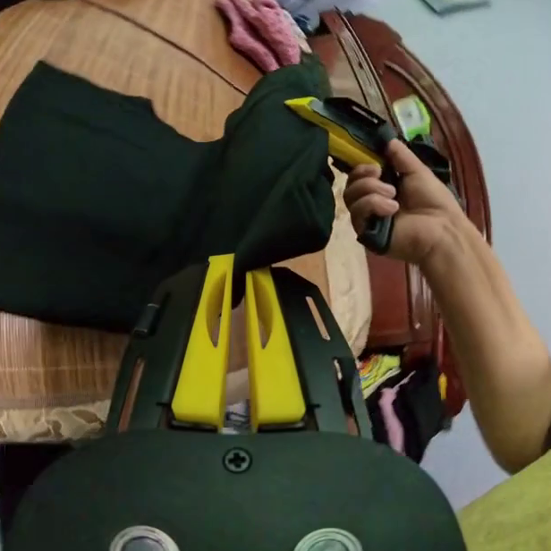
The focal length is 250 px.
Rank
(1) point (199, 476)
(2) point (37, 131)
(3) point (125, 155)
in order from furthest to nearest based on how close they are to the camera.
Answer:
1. (3) point (125, 155)
2. (2) point (37, 131)
3. (1) point (199, 476)

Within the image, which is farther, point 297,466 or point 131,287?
point 131,287

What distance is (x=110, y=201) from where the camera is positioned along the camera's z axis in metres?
0.21

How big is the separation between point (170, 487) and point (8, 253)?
23.3cm

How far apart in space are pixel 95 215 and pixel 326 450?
0.26 metres

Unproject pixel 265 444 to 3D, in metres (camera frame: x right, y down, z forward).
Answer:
(-0.001, 0.039, 0.052)

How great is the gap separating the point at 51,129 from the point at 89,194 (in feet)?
0.28

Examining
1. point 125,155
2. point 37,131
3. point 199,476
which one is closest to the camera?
point 199,476

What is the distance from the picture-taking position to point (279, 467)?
0.156ft

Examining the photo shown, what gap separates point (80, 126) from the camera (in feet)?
0.61

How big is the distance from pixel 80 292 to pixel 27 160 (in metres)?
0.14

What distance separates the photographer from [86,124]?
18.9cm

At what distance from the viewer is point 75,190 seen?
0.18 m

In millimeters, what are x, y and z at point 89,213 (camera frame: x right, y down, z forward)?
(-176, -59, 194)

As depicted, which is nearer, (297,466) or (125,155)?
(297,466)

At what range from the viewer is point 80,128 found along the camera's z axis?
184 millimetres

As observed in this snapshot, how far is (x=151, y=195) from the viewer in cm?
24.9

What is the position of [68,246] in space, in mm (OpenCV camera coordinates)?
(-188, -25, 180)

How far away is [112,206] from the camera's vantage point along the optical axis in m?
0.21

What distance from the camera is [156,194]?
0.831 feet

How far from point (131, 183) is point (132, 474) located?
0.881ft

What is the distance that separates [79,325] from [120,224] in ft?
0.35
